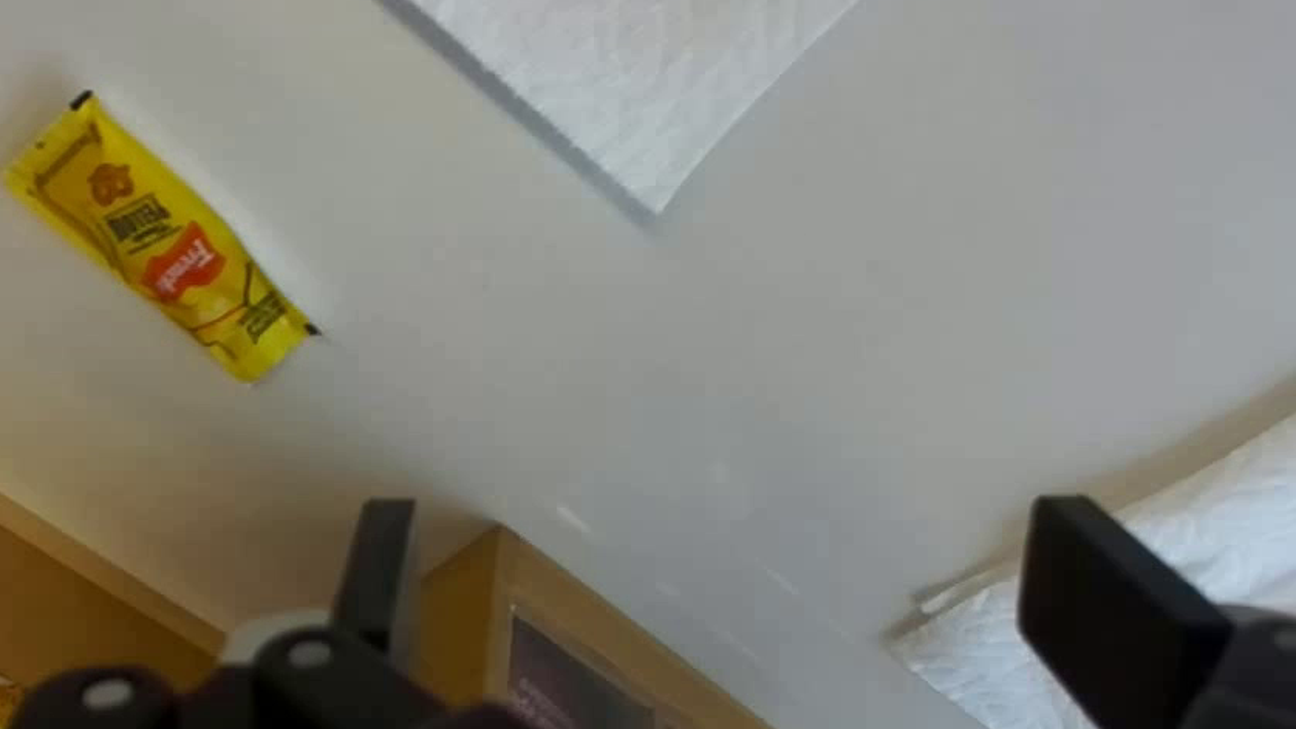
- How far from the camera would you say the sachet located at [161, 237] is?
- The sachet located at [161, 237] sits about 273mm away.
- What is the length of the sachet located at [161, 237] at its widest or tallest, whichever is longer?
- Best guess, 78mm.
